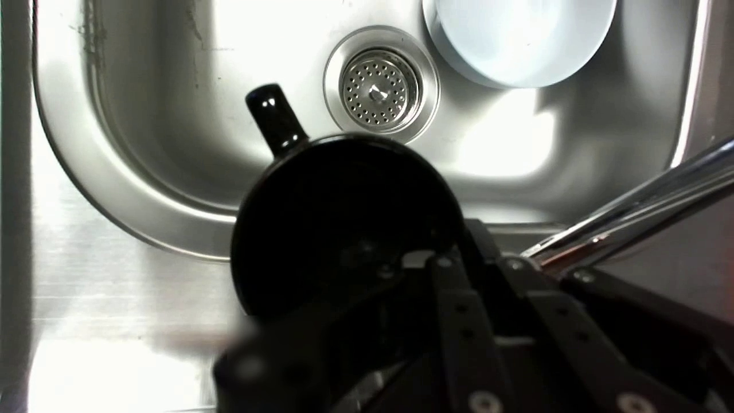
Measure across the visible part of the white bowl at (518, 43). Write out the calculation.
Actual size ≈ 15.6 cm
Edges: (434, 44), (601, 44)
Apparent size = 601 - 434 = 167 px
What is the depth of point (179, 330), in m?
0.344
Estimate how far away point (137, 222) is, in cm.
24.1
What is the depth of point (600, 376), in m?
0.076
